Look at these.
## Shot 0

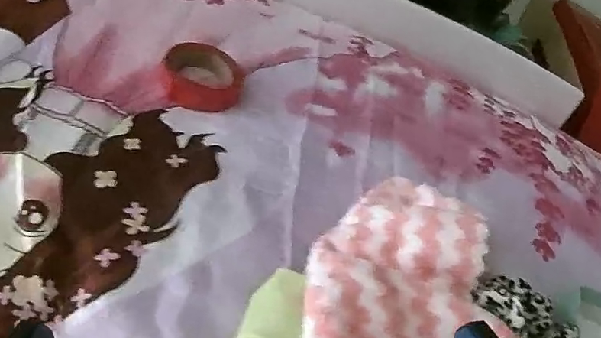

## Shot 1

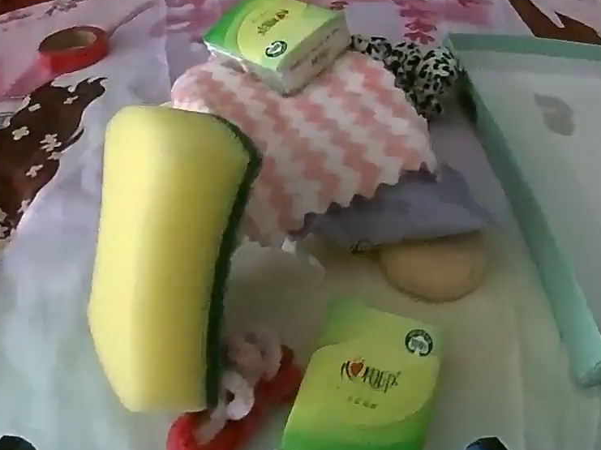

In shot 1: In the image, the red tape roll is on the left.
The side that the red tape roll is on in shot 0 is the left.
